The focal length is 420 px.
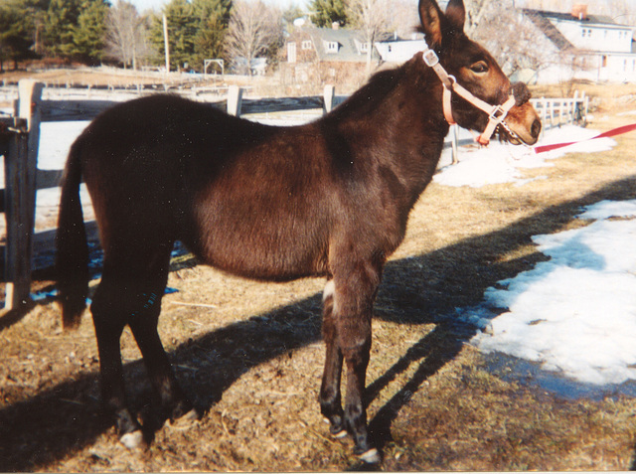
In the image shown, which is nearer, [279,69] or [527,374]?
[527,374]

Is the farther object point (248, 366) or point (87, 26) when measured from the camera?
point (87, 26)

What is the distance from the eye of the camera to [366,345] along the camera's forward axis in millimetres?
2525

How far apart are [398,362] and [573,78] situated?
35.9m

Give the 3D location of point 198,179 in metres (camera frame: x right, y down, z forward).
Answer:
(-0.70, -0.34, 2.44)

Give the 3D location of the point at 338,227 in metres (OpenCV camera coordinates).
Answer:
(0.12, -0.06, 2.46)

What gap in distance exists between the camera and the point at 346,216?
2441mm

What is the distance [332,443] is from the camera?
8.53 feet

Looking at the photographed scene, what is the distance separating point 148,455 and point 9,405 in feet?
3.69

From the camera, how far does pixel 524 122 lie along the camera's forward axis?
2.48 metres

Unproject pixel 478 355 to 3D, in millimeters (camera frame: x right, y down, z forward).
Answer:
(1361, 1003, 3555)

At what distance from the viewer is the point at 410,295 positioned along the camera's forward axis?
4.76 meters

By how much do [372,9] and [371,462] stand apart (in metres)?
32.0

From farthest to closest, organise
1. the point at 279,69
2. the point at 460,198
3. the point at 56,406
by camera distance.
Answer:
the point at 279,69, the point at 460,198, the point at 56,406

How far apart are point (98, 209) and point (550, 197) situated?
903cm

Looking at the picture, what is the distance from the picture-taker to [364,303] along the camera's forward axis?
8.08ft

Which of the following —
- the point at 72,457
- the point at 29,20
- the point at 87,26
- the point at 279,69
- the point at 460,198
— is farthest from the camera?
the point at 279,69

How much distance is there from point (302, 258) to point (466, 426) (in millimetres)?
1544

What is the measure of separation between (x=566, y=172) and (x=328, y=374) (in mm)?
11126

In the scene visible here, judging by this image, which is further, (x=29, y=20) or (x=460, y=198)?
(x=29, y=20)

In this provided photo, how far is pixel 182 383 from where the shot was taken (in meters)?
3.16

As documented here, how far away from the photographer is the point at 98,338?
260cm

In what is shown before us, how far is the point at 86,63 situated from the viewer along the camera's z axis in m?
18.5
